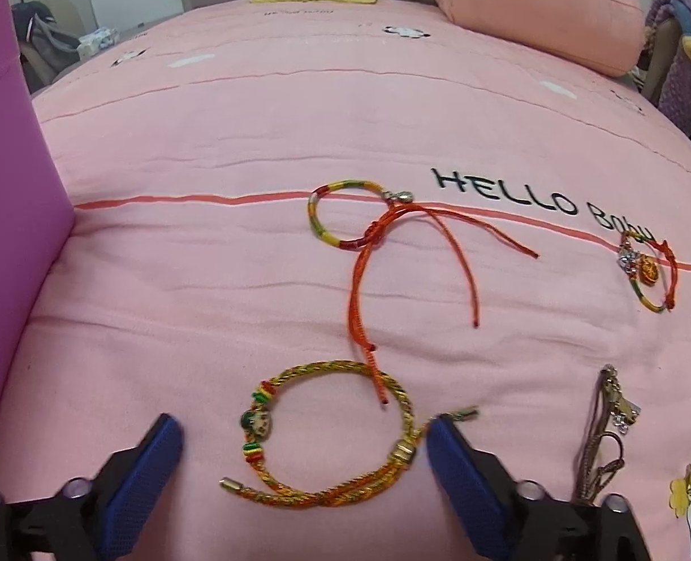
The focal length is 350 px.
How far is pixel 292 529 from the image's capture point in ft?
0.260

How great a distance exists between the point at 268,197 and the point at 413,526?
164mm

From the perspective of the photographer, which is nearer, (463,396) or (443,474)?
(443,474)

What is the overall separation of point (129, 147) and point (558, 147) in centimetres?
37.2

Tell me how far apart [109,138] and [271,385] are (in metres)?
0.303

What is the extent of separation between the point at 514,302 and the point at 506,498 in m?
0.093

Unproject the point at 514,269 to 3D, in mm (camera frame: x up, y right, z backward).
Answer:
(7, 82, -153)

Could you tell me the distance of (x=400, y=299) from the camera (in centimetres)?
13.7

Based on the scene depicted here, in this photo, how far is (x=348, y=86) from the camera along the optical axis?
301 millimetres

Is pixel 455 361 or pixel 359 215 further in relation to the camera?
pixel 359 215

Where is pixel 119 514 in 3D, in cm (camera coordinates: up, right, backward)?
(-5.2, -5.0, -5.2)

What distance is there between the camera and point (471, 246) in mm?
160

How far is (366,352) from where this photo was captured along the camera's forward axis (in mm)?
120

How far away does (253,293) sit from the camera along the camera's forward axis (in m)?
0.136

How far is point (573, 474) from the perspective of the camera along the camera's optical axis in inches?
3.55

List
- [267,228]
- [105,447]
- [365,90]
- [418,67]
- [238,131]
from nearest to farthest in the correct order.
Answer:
[105,447] < [267,228] < [238,131] < [365,90] < [418,67]

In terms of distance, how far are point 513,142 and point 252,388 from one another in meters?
0.267

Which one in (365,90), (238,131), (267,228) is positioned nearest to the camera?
(267,228)

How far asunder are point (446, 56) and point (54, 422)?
23.20 inches

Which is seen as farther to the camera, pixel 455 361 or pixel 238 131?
pixel 238 131

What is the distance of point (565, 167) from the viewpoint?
234 mm

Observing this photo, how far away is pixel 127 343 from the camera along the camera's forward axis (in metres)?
0.117

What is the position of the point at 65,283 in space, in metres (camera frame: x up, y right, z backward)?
(0.004, -0.145, -0.138)
